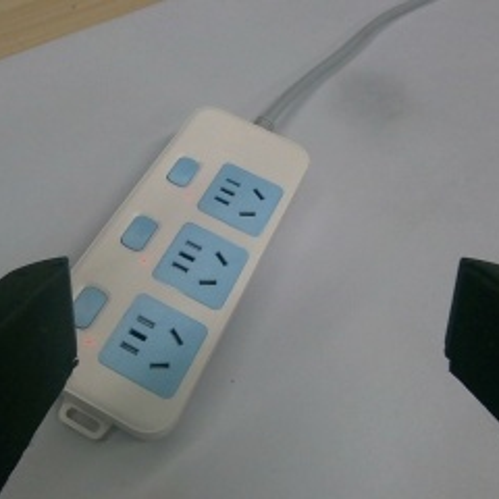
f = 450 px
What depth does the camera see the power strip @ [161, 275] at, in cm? 20.0 centimeters
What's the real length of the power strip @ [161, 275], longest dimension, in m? 0.173 meters
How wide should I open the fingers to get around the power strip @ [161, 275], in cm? 6.8 centimeters
